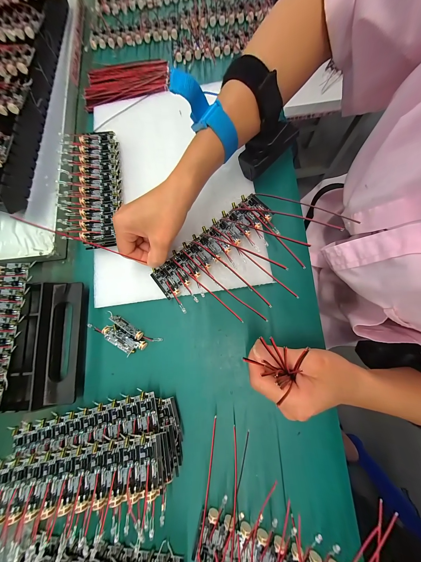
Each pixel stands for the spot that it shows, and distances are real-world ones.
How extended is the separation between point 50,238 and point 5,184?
3.25 inches

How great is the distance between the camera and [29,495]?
17.7 centimetres

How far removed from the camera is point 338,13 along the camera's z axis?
15.3cm

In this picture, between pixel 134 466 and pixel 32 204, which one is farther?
pixel 32 204

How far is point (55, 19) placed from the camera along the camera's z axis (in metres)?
0.316

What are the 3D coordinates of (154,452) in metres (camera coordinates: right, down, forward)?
(-0.051, 0.154, 0.175)

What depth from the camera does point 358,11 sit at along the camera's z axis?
147mm

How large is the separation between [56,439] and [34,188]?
31.7cm

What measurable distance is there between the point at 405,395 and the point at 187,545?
25.3 centimetres

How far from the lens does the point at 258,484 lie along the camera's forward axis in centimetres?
19.4

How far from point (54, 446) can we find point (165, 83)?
500 millimetres

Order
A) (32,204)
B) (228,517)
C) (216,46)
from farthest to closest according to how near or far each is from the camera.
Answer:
(216,46) > (32,204) > (228,517)

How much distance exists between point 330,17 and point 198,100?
0.121 metres

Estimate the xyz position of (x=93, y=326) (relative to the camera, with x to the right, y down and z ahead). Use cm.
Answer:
(-14.6, 5.7, 24.3)

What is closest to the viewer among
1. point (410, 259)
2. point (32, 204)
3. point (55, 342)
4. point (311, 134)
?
point (410, 259)

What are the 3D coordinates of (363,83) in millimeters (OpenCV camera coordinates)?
(150, -193, 191)

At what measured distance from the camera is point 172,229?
0.191 metres

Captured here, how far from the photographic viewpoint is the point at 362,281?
20.6cm

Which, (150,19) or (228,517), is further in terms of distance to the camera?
(150,19)

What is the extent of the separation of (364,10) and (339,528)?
1.369 feet

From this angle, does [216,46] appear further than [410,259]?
Yes

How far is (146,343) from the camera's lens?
23.0 cm

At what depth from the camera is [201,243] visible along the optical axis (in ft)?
0.789
